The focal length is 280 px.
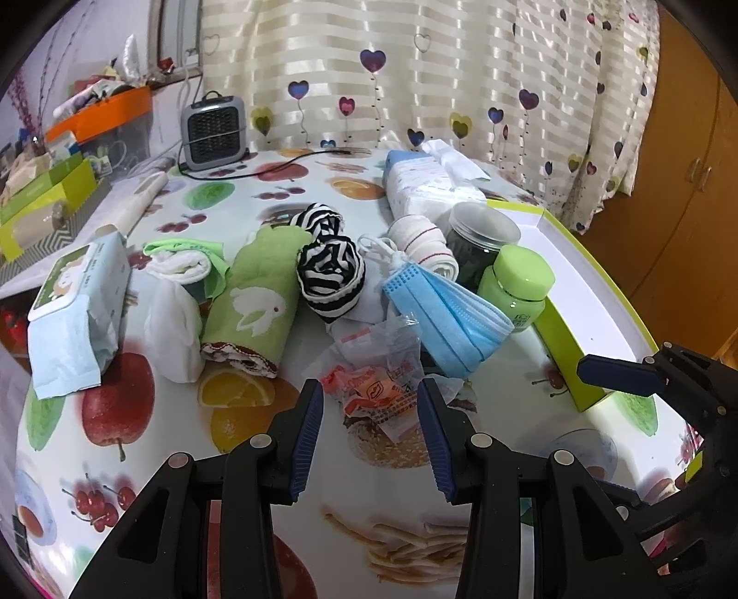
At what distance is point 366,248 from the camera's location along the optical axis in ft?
0.61

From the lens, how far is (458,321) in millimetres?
163

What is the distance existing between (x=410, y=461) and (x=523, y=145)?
914 millimetres

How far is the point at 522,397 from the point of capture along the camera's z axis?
18.5 cm

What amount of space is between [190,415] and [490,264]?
258 mm

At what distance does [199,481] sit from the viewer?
2.39 inches

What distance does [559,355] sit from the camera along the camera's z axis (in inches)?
7.98

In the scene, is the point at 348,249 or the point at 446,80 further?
the point at 446,80

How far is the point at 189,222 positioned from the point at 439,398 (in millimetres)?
343

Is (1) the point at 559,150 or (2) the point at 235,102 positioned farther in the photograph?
(1) the point at 559,150

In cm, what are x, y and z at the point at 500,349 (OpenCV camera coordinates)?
(10.8, 2.9, 21.3)

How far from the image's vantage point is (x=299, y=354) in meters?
0.19

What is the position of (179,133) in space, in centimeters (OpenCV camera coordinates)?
(-48.1, -46.0, 49.6)

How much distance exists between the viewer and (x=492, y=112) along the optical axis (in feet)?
1.76

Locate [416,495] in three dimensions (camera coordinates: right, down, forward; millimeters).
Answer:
(28, 104, 137)

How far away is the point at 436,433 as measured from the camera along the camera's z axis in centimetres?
8.6

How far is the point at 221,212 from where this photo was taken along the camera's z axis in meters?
0.31

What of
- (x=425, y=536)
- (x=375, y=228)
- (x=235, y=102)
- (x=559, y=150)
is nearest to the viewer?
(x=425, y=536)

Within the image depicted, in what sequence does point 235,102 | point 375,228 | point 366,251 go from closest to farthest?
point 366,251 → point 375,228 → point 235,102

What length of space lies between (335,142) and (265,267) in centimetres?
54.1

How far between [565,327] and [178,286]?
0.932ft

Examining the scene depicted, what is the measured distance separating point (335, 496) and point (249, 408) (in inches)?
2.96
